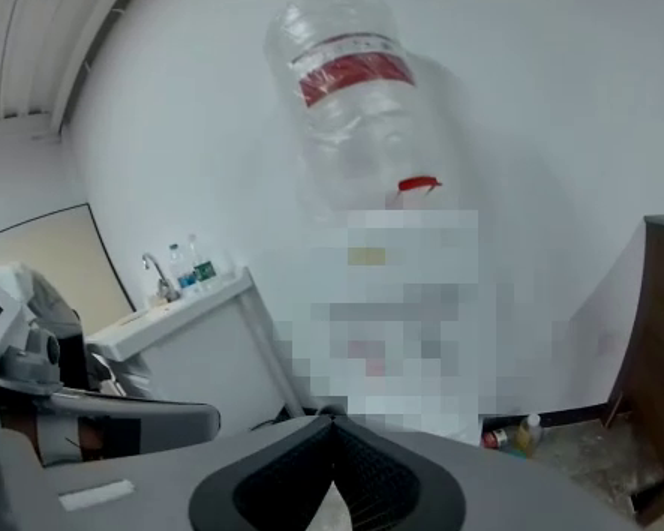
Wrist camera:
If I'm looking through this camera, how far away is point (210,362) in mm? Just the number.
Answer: 603
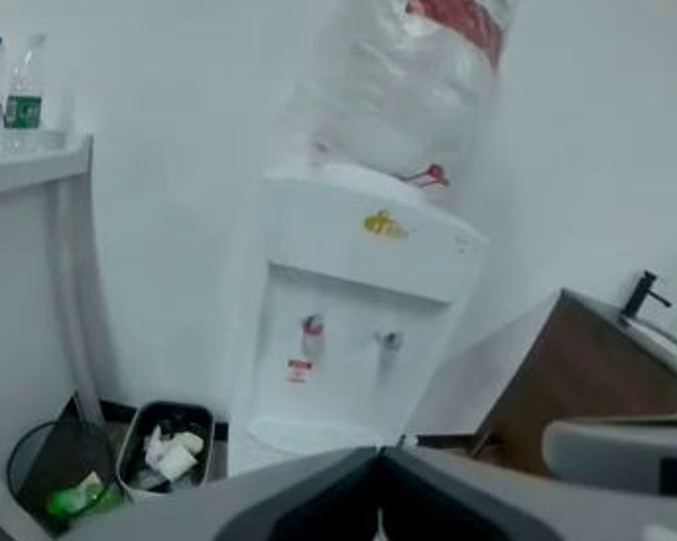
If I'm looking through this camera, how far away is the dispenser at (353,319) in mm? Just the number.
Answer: 395
